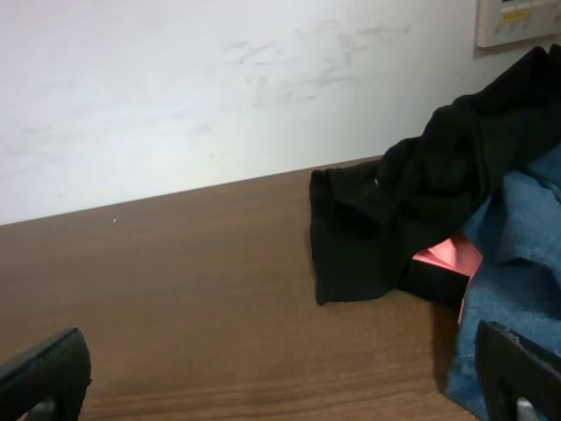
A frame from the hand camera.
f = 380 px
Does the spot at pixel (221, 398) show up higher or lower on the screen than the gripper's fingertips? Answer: lower
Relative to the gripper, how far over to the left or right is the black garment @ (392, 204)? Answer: right 11 centimeters
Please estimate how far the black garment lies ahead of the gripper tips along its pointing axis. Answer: 25 centimeters
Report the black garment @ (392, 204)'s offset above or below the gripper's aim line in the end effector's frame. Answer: down 7 centimeters
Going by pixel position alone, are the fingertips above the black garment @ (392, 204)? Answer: no
